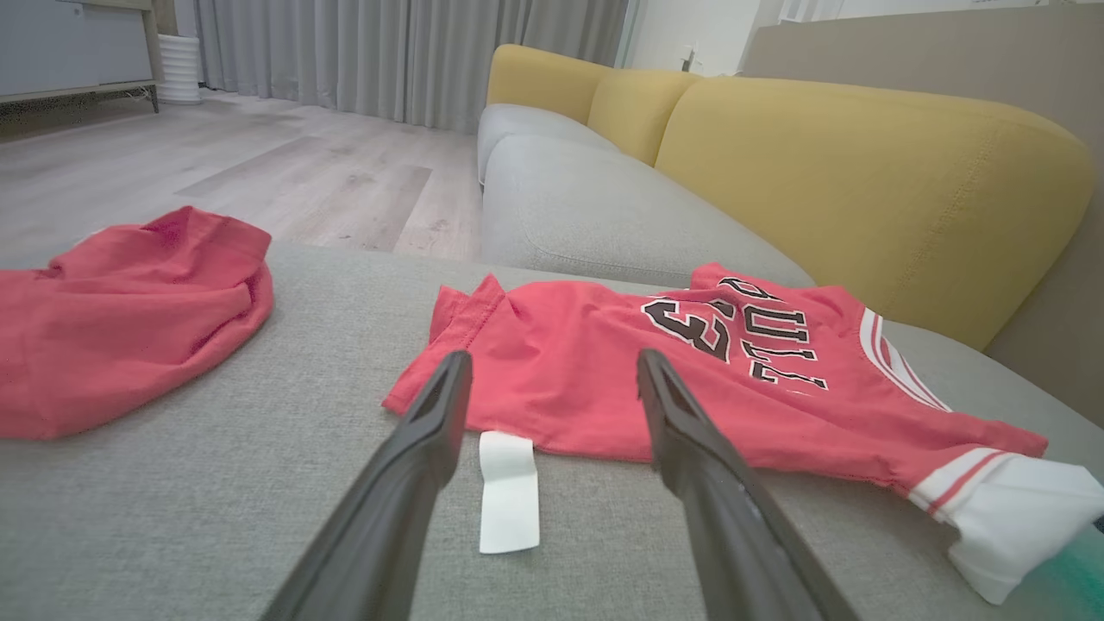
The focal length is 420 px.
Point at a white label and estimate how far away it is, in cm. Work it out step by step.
Pixel: (510, 488)
Edge pixels: (509, 435), (509, 552)
Apparent size = 552 − 435 = 117 px
Actual size ≈ 5.5 cm
Depth = focal length × actual size ÷ apparent size = 420 × 5.5 ÷ 117 = 19.7 cm
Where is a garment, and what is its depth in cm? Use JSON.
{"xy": [596, 370], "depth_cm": 25.4}
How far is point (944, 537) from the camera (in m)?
0.220
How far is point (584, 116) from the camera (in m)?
2.567
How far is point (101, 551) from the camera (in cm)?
13.9
